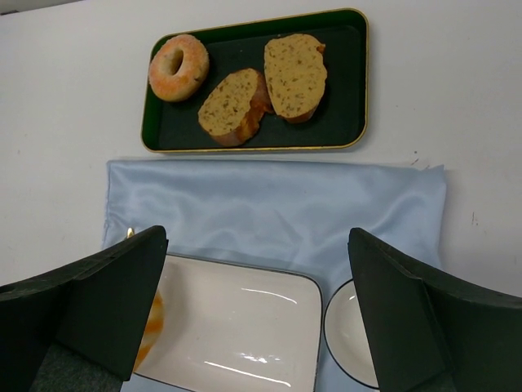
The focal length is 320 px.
closer: the point at [62, 180] or the green tray located at [253, 146] = the green tray located at [253, 146]
lens-to-point at [379, 146] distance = 14.9 inches
depth to the point at [497, 91] = 13.8 inches
